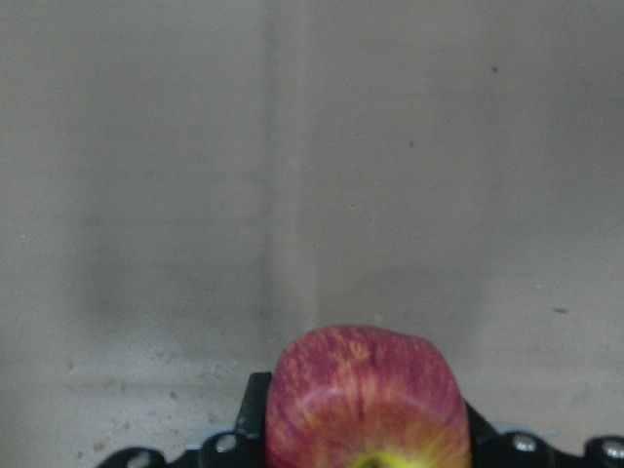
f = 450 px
Estimate depth: point (355,220). Measure in cm.
Answer: 20.1 centimetres
Quick one: depth of point (479,21)? Measure in cm.
Answer: 19.7 centimetres
Tell me how far into the scene point (473,134) sits, measured from the camera. Measure in cm.
Answer: 20.0 centimetres
How long would a straight line from point (473,134) to point (113,200) be? Measure in cm.
Answer: 16.0 centimetres
So how far away from us is point (361,146) in this picture? Measure in cm.
Answer: 19.8 centimetres
What depth would a depth sensor at the camera report for point (113,200)? Measure in cm.
Answer: 19.6 centimetres
Guess how far point (192,97) is from the lens. Measure in cm.
Answer: 19.4 centimetres
